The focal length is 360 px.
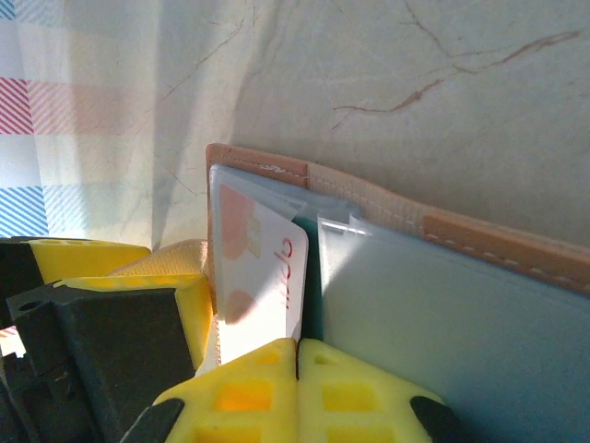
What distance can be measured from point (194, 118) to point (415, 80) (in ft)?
0.342

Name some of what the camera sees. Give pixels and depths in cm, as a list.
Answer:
- pale credit card (258, 268): 11.5 cm

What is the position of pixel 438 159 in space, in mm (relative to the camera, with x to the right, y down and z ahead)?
(31, -13, 77)

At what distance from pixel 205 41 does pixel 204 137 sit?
37 mm

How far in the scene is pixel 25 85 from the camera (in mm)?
591

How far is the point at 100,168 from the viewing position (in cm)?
28.8

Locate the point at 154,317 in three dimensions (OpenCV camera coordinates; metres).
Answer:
(-0.047, 0.033, 0.124)

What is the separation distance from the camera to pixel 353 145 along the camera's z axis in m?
0.093

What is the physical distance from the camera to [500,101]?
66mm

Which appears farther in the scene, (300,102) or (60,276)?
(60,276)

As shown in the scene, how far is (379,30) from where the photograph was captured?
83mm

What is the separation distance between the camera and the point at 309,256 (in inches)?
3.79

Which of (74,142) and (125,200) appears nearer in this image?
(125,200)

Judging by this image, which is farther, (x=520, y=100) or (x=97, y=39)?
(x=97, y=39)

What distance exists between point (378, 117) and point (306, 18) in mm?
38

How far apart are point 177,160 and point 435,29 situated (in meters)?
0.133

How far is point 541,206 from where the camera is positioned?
64 millimetres

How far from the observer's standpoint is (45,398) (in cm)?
10.9
